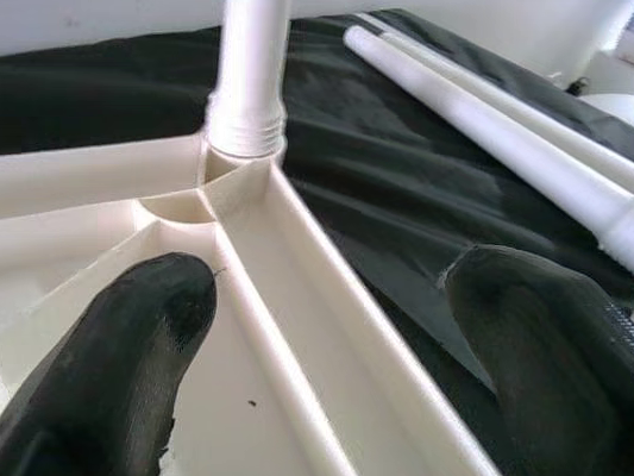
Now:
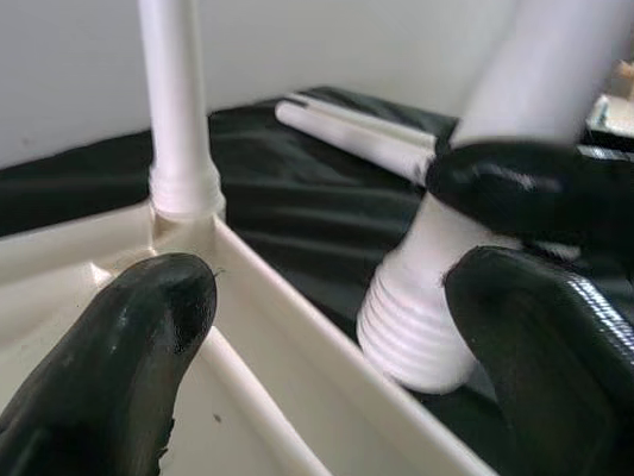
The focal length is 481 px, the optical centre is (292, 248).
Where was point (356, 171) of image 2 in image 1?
[425, 127]
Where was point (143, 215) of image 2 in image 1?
[194, 150]
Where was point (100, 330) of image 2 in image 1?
on the gripper
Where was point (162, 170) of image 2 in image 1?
[223, 101]
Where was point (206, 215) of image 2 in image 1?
[263, 159]
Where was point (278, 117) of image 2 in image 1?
[347, 42]
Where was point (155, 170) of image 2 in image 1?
[215, 99]
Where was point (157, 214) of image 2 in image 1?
[210, 151]
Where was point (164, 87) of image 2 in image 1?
[243, 5]
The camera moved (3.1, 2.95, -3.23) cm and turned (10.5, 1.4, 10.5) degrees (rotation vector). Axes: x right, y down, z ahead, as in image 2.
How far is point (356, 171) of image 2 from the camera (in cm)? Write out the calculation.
Same point in image 1: (425, 127)
Lens distortion: small
Corrected for the turn = (425, 127) rotated by (-10.5, -1.4, -10.5) degrees = (393, 197)
Shift in x = 393 - 356 = 37 px
Pixels from centre = 393 - 292 = 101 px
Depth = (focal length * move right - pixels from centre * move ahead) / shift = (481 * 3.1 - 101 * (-3.23)) / 37 = (1491.1 - (-326.23)) / 37 = 1817.33 / 37 = 49.1 cm
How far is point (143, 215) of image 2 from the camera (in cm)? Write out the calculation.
Same point in image 1: (194, 150)
Lens distortion: small
Corrected for the turn = (194, 150) rotated by (-10.5, -1.4, -10.5) degrees = (175, 259)
Shift in y = 259 - 215 = 44 px
Pixels from centre = 259 - 248 = 11 px
Depth = (focal length * move down - pixels from centre * move ahead) / shift = (481 * 2.95 - 11 * (-3.23)) / 44 = (1418.95 - (-35.53)) / 44 = 1454.48 / 44 = 33.1 cm
